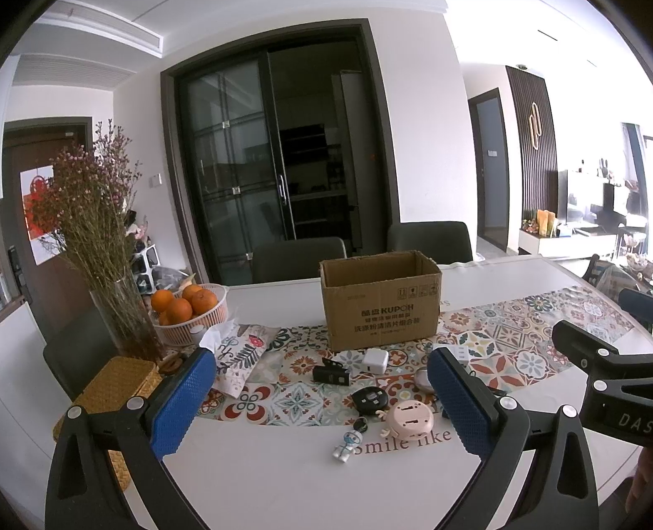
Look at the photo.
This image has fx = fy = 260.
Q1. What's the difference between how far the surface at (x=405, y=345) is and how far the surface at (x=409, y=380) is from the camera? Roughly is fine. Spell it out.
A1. Ninety-four millimetres

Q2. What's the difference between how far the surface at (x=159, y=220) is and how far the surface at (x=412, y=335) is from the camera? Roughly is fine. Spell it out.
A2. One thousand one hundred seventy-seven millimetres

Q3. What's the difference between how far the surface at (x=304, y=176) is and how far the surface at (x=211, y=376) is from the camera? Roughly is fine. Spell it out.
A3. Two thousand two hundred four millimetres

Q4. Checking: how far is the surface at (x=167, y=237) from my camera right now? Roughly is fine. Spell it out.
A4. One thousand seven hundred twenty-two millimetres

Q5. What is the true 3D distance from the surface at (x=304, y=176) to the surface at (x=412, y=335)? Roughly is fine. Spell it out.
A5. Two thousand ninety-one millimetres

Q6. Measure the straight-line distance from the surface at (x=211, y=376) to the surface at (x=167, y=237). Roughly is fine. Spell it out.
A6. Two thousand thirty millimetres

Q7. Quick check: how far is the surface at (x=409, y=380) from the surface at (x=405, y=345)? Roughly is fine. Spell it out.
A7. One hundred two millimetres

